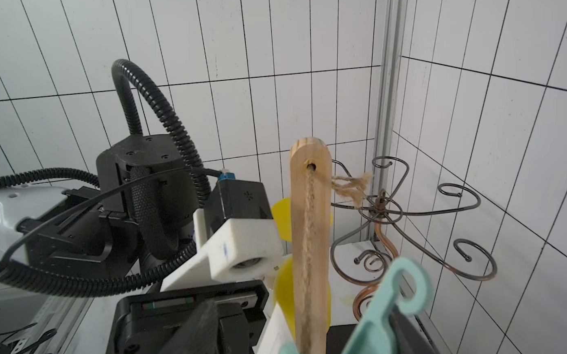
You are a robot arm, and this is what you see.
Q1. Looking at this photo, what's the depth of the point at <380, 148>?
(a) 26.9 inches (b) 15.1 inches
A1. a

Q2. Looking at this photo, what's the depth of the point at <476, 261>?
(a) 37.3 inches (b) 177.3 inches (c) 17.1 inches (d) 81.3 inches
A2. c

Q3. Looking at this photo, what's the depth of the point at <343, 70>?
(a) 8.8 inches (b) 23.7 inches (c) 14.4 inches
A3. b

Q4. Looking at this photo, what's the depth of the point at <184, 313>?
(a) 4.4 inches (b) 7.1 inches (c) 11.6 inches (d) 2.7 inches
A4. b

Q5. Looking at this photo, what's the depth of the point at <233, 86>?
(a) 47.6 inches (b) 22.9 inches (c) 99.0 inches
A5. b

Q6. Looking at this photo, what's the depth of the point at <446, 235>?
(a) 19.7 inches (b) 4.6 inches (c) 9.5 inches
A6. a

